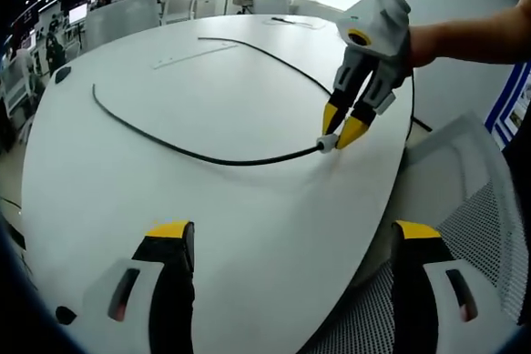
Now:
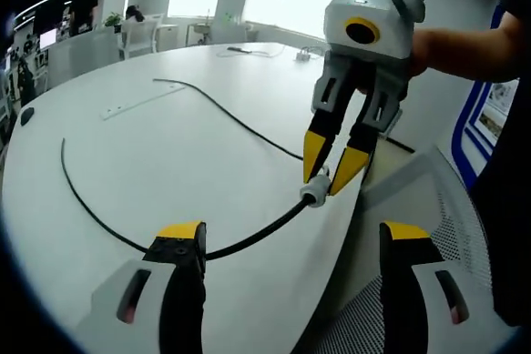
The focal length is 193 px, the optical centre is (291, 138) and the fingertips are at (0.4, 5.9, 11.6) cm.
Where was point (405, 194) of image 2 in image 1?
[445, 152]
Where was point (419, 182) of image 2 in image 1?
[457, 141]
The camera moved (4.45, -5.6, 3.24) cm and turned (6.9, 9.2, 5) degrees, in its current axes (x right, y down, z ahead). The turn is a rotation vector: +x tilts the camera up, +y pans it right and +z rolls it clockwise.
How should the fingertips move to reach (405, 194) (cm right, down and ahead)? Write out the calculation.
In image 1: (445, 152)
Lens distortion: too large to triangulate
Depth ≈ 26.7 cm
Right of the camera ≈ 18.6 cm
Down from the camera ≈ 9.1 cm
From the fingertips = (right, down, depth) − fingertips = (18.6, 9.1, 26.7) − (0.4, 5.9, 11.6) = (18.2, 3.2, 15.1) cm
Between the fingers? no
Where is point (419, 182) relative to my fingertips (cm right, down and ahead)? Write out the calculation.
In image 1: (457, 141)
Lens distortion: too large to triangulate
Depth ≈ 25.3 cm
Right of the camera ≈ 20.3 cm
Down from the camera ≈ 7.0 cm
From the fingertips = (right, down, depth) − fingertips = (20.3, 7.0, 25.3) − (0.4, 5.9, 11.6) = (19.9, 1.1, 13.7) cm
Between the fingers? no
